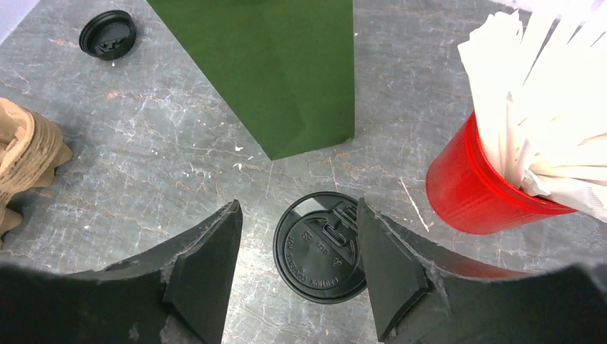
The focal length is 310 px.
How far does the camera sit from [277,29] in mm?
203

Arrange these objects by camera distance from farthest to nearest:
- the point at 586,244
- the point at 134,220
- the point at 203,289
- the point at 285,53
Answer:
the point at 134,220 > the point at 586,244 > the point at 285,53 > the point at 203,289

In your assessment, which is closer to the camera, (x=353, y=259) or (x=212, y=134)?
(x=353, y=259)

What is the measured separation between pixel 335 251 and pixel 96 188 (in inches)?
14.31

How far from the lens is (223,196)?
39.5 cm

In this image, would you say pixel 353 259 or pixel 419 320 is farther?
pixel 353 259

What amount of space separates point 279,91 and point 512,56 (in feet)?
0.544

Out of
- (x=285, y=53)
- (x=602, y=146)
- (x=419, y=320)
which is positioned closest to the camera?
(x=419, y=320)

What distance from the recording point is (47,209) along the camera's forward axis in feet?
1.397

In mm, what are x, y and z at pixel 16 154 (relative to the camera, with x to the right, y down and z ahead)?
(-335, -22, 360)

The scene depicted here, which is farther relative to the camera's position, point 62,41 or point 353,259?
point 62,41

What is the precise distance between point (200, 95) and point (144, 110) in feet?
0.286

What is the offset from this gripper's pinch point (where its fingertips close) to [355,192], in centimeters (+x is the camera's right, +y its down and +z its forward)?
(6.6, 0.7, 22.3)

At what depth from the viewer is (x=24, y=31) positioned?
0.540m

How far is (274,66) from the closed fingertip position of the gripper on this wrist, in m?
0.131

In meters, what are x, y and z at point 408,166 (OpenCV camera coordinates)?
(0.128, -0.008, 0.373)

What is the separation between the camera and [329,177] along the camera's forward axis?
383 mm

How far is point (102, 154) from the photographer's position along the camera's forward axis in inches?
17.34

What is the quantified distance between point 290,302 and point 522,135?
0.906ft

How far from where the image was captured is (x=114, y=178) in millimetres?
426

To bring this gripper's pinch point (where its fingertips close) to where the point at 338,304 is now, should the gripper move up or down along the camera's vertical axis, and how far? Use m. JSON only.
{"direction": "down", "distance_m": 0.127}

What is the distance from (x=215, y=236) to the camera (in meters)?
0.104

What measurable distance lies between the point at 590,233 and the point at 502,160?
0.220 m

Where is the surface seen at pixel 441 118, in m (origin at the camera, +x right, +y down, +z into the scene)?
(0.174, -0.068, 0.385)

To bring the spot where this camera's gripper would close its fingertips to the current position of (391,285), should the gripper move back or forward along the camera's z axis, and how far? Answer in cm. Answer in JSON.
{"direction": "back", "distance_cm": 5.4}

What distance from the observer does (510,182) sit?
0.691 feet

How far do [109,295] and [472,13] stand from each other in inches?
20.45
